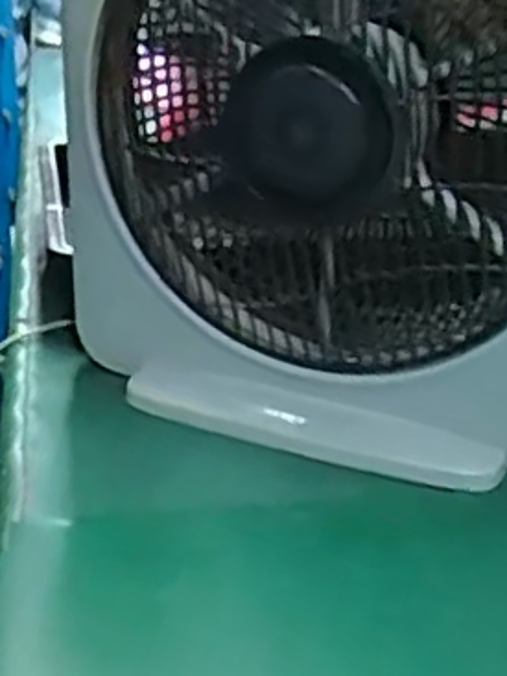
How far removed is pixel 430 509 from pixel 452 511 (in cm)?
1.3

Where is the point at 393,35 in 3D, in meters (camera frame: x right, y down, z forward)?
(0.083, -0.181, 0.643)

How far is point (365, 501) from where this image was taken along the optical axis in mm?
639

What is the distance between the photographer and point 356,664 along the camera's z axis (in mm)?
511

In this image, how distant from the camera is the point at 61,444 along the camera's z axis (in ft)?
2.275

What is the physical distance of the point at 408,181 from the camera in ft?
2.060

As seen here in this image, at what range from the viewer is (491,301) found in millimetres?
729

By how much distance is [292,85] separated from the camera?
24.18 inches

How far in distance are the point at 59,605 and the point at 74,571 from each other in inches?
1.08

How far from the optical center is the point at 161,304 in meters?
0.736

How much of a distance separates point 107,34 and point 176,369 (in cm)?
23.1

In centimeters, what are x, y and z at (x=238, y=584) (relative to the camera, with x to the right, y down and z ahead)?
(-0.8, 13.0, 56.8)

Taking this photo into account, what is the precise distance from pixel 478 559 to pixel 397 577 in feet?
0.169

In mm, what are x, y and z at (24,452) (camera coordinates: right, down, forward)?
(-147, 73, 687)

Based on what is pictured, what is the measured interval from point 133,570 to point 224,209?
240 mm

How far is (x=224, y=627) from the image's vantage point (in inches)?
21.13

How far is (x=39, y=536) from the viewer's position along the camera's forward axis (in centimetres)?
59.7
